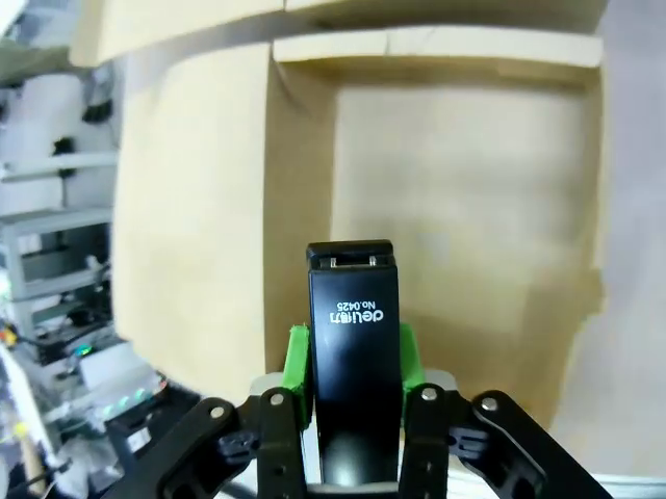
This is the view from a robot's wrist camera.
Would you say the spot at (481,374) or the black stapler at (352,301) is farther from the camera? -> the spot at (481,374)
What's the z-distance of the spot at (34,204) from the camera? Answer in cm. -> approx. 221.6cm
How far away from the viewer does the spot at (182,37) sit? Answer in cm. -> approx. 33.1cm
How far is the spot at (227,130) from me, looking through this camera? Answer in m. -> approx. 0.217m
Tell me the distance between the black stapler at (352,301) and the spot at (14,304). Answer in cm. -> approx. 171.3cm
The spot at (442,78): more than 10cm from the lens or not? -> yes
